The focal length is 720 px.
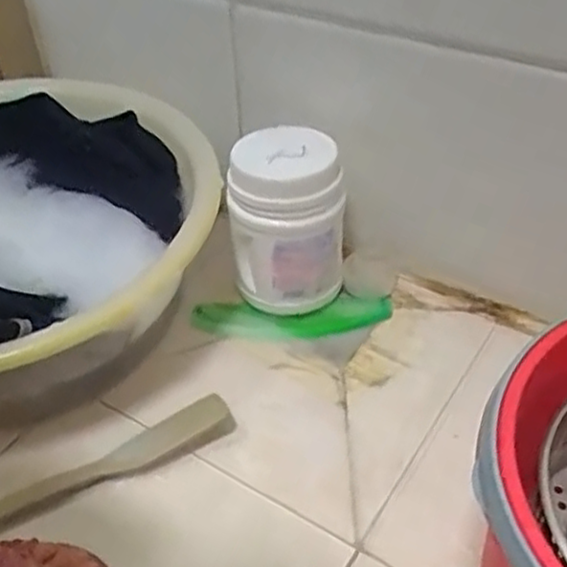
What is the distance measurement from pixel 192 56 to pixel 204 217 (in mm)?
190

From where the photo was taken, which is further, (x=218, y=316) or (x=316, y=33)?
(x=218, y=316)

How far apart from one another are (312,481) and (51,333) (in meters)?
0.242

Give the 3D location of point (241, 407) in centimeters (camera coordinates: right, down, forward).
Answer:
(-3.8, 11.3, 65.3)

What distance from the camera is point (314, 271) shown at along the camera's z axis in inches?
26.58

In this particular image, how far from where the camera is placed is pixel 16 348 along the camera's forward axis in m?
0.526

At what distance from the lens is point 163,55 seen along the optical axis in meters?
0.776

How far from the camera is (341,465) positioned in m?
0.602

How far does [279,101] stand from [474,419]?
14.10 inches

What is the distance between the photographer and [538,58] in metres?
0.544

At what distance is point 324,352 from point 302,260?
9.8 cm

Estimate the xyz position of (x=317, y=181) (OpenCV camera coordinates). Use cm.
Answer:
(3.0, -9.1, 65.0)

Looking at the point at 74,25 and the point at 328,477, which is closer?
the point at 328,477

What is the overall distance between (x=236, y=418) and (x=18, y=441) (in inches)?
7.55

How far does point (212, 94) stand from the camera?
0.767m

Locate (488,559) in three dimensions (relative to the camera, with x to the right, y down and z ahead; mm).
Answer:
(123, 166, 427)

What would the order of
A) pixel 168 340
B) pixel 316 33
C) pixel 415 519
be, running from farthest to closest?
pixel 168 340 → pixel 316 33 → pixel 415 519

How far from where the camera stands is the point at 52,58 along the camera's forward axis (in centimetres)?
84.5

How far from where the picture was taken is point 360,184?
761 mm

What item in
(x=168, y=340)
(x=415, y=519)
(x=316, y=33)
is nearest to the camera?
(x=415, y=519)

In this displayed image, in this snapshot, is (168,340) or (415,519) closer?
(415,519)

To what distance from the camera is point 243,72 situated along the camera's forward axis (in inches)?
28.53

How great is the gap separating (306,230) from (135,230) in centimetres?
16.8
